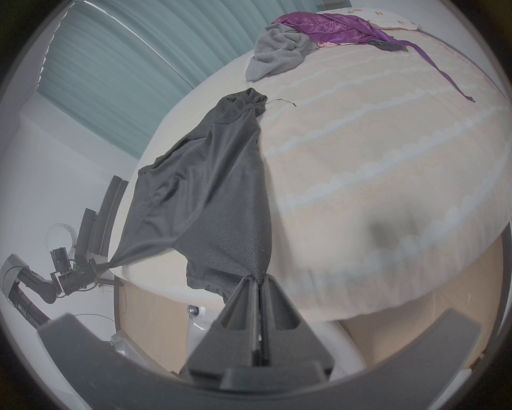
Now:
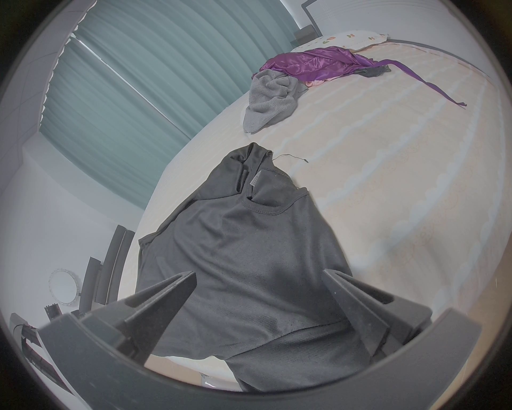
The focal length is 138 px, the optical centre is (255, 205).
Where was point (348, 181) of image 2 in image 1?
[328, 124]
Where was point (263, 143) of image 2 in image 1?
[260, 89]
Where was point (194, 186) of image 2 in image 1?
[190, 128]
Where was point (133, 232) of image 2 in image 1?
[127, 182]
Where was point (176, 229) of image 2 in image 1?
[168, 167]
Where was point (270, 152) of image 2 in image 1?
[265, 97]
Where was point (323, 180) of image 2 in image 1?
[305, 121]
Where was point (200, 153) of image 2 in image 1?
[201, 100]
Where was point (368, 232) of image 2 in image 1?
[336, 167]
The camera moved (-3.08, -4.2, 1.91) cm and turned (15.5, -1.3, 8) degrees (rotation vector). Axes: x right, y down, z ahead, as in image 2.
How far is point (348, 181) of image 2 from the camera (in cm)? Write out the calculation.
In image 1: (328, 124)
Lens distortion: too large to triangulate
Depth by eye ≈ 14.8 cm
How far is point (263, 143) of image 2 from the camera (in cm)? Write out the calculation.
In image 1: (260, 89)
Lens distortion: too large to triangulate
Depth by eye ≈ 30.5 cm
